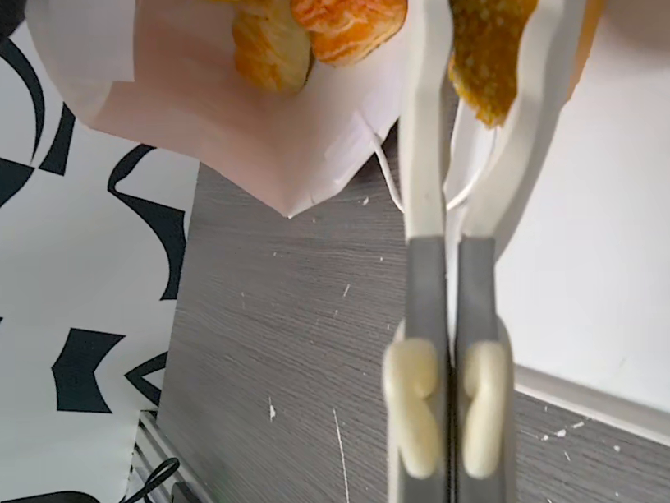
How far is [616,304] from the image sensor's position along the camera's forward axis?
7.66 inches

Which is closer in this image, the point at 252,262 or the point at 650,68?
the point at 650,68

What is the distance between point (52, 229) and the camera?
29.67 inches

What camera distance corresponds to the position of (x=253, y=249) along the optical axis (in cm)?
54.9

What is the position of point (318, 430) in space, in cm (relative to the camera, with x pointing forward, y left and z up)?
(38.1, 1.1, -11.7)

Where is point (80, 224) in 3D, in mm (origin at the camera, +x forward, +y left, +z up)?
(766, 297, 21)

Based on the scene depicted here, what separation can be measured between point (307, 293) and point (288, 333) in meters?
0.04

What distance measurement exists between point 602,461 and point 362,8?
0.915ft

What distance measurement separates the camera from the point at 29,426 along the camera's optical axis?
73.9 cm

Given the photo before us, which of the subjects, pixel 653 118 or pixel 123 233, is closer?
pixel 653 118

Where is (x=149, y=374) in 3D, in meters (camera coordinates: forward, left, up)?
(0.798, 0.242, -0.161)

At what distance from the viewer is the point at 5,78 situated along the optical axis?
0.74 metres

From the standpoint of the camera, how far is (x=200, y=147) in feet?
1.27

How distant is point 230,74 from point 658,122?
0.32 m

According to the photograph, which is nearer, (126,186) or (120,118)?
(120,118)

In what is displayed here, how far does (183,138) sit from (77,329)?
0.47 meters

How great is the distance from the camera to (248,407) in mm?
493

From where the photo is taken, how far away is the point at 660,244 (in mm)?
184

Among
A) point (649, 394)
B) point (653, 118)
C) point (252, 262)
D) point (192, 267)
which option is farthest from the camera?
point (192, 267)

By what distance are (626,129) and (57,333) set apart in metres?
0.72

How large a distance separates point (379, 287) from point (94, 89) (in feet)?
0.60

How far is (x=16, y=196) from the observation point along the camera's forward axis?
2.428 ft

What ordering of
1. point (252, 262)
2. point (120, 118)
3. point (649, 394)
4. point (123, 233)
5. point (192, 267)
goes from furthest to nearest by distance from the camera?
point (123, 233)
point (192, 267)
point (252, 262)
point (120, 118)
point (649, 394)
